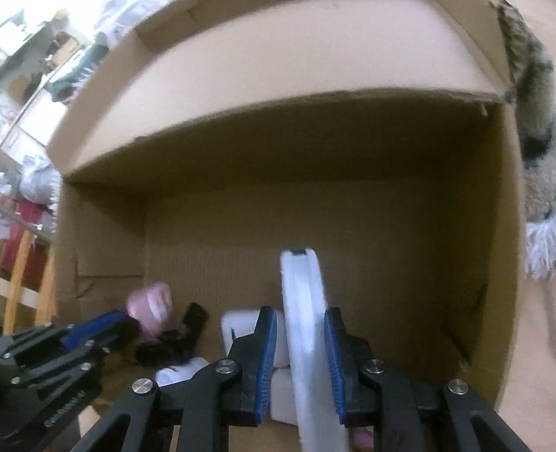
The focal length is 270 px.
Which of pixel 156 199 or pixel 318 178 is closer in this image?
pixel 318 178

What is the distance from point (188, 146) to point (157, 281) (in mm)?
168

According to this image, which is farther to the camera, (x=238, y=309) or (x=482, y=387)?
(x=238, y=309)

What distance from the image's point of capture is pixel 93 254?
20.2 cm

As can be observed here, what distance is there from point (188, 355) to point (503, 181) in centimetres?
23.7

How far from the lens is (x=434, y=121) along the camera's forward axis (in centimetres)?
8.2

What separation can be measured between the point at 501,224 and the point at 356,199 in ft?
0.369

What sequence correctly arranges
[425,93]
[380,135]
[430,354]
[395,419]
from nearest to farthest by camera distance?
[395,419], [425,93], [380,135], [430,354]

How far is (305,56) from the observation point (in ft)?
0.330

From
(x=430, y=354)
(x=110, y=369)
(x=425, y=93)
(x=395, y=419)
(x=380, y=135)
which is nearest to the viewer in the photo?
(x=395, y=419)

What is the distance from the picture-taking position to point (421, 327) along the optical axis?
14.8 centimetres

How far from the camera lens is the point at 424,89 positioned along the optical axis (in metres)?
0.069

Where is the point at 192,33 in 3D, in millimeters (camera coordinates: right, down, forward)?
(-89, -193, 213)

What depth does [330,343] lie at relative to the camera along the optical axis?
0.299 ft

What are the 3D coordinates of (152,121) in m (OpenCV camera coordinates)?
(-0.066, -0.055, 0.124)

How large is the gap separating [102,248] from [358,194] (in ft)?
0.727

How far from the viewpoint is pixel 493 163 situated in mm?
71

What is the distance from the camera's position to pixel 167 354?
0.198 metres

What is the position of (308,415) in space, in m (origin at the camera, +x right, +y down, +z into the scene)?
(0.012, 0.087, 0.104)

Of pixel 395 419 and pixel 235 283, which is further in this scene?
pixel 235 283

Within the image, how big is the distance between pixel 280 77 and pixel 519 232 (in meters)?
0.100

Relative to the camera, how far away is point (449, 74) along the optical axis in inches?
2.70

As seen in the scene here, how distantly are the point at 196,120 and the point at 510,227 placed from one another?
4.81 inches
